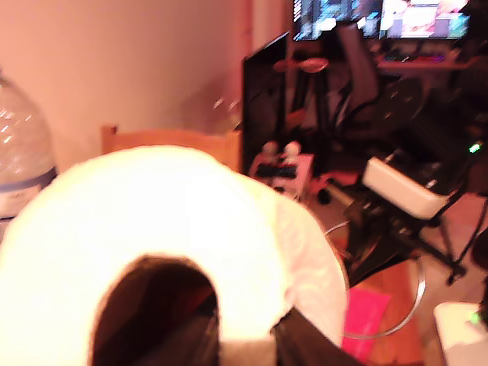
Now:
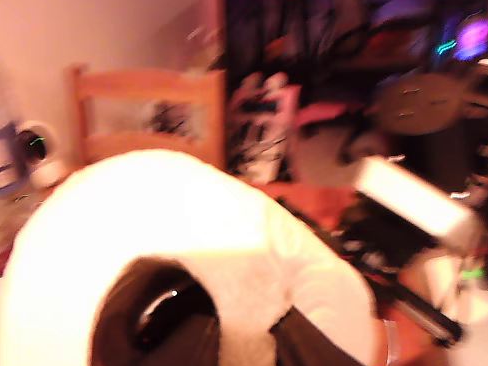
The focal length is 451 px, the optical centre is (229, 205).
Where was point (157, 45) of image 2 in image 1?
[184, 111]
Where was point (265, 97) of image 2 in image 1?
[283, 162]
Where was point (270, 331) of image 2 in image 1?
moved
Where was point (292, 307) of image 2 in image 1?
moved
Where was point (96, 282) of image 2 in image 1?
moved
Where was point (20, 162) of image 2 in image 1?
hidden
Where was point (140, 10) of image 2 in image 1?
[170, 80]
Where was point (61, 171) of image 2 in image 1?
hidden
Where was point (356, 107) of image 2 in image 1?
hidden
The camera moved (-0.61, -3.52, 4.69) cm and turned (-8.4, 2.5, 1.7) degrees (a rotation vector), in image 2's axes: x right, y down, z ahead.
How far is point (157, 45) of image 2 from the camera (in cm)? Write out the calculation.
Match in image 1: (184, 111)
Lens distortion: small
With the camera's turn undone = (184, 111) rotated by (8.4, -2.5, -1.7) degrees = (158, 40)
Parallax in y = 40 - 45 = -5 px, too small to triangulate
Depth by eye: about 152.7 cm
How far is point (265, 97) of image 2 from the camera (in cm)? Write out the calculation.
Match in image 1: (283, 162)
Lens distortion: small
With the camera's turn undone = (283, 162) rotated by (8.4, -2.5, -1.7) degrees = (262, 93)
Parallax in y = 93 - 97 = -4 px, too small to triangulate
Depth by eye: about 235.9 cm
